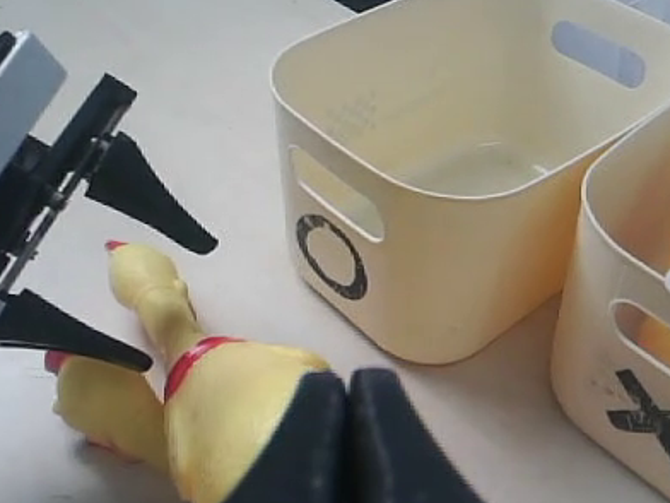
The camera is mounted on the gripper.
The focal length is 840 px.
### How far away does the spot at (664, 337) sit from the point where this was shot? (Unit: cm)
40.8 centimetres

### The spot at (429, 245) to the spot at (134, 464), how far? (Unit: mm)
195 millimetres

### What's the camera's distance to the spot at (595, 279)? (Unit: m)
0.405 metres

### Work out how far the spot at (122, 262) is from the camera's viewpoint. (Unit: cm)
50.0 centimetres

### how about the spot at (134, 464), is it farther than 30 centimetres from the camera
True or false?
true

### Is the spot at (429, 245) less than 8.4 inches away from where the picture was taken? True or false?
false

